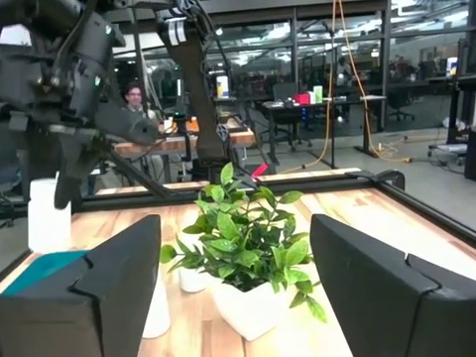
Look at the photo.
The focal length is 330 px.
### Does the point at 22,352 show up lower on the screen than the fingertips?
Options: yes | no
yes

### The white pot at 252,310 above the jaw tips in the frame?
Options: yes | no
no

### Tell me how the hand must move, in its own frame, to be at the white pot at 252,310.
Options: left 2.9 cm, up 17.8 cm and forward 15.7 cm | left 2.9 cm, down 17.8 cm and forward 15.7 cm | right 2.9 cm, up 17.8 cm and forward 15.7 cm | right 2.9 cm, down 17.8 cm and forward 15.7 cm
right 2.9 cm, down 17.8 cm and forward 15.7 cm

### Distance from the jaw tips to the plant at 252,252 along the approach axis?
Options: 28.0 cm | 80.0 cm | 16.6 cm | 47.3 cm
16.6 cm

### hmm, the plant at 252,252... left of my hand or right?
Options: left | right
right

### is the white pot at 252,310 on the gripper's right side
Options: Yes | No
Yes

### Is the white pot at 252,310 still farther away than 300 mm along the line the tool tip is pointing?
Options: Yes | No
No

